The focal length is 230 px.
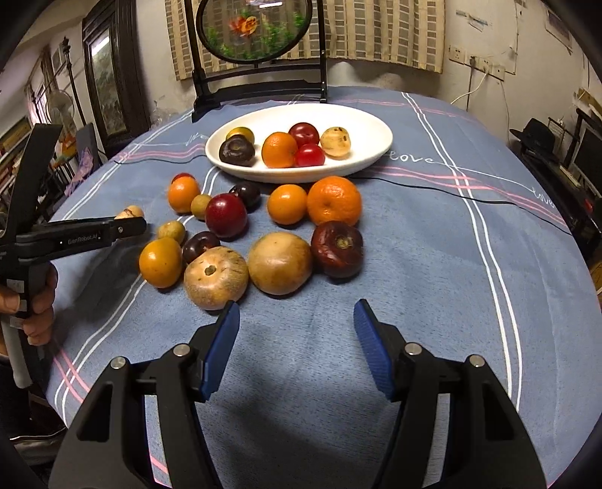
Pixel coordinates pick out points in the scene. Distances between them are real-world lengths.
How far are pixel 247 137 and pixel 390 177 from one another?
0.630ft

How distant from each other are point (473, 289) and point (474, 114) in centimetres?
122.7

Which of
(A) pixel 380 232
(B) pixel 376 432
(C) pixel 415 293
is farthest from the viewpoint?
(A) pixel 380 232

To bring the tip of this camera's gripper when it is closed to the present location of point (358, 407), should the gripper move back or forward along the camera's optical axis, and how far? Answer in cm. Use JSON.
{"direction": "back", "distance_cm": 2.7}

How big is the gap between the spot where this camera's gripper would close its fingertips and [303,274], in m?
0.026

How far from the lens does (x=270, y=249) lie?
149 millimetres

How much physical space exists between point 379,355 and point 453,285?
0.113 metres

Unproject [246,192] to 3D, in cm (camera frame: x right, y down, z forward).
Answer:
(-4.8, -5.0, 21.1)

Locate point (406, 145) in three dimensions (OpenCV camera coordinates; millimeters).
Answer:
(163, -151, 298)

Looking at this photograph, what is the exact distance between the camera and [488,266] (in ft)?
0.501

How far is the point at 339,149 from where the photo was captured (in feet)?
0.845

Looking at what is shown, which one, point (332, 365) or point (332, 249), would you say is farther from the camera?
point (332, 249)

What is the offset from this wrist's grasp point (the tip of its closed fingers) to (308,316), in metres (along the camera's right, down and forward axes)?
(0.006, 0.009, 0.015)

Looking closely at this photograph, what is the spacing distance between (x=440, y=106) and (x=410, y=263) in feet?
1.820

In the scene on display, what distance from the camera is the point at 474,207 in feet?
0.652

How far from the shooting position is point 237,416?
0.333ft

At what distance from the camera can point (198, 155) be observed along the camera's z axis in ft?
1.011

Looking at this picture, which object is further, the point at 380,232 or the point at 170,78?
the point at 170,78

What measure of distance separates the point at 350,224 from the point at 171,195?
7.30 inches

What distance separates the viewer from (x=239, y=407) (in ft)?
0.347

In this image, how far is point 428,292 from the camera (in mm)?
146

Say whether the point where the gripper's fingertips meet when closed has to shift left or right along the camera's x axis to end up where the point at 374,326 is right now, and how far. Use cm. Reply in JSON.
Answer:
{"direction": "right", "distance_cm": 3.2}

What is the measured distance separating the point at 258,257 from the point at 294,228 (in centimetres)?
6.2

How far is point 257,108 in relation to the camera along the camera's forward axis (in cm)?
48.3

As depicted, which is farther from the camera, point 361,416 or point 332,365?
point 332,365

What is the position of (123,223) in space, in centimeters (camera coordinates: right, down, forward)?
(-16.2, -2.0, 17.0)

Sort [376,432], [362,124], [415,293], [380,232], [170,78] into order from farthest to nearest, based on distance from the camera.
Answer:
[170,78] > [362,124] > [380,232] > [415,293] > [376,432]
